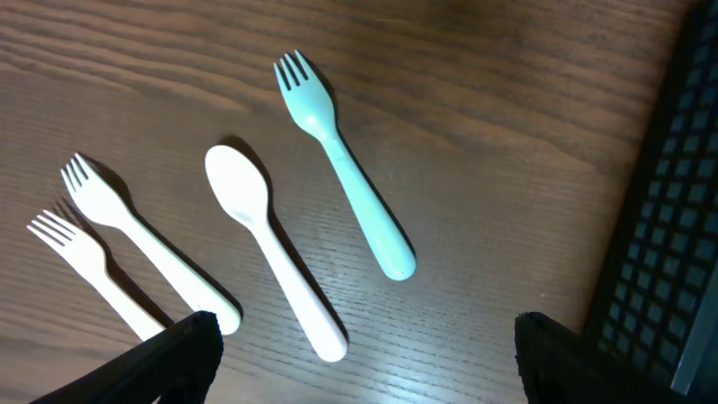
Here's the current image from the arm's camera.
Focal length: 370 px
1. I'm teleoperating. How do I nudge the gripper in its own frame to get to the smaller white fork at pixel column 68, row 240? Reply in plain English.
Measured from the fingertips in the end effector's frame, the smaller white fork at pixel column 68, row 240 lies 20.1 cm to the left, 6.0 cm down and 14.0 cm forward.
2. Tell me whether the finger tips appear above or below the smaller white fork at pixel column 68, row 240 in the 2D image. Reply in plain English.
The finger tips appear below the smaller white fork at pixel column 68, row 240 in the 2D image.
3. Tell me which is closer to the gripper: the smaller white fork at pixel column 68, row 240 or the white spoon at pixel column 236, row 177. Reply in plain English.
In the comparison of the smaller white fork at pixel column 68, row 240 and the white spoon, the gripper's nearest is the white spoon.
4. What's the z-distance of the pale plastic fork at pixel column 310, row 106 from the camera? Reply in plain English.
The pale plastic fork at pixel column 310, row 106 sits 22.2 cm from the camera.
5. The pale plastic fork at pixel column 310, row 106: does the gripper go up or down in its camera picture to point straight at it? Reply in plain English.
Pointing the TCP at the pale plastic fork at pixel column 310, row 106 means moving it in the image up.
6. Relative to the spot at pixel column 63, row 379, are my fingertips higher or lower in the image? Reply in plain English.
In the image, the fingertips appear higher than the spot at pixel column 63, row 379.
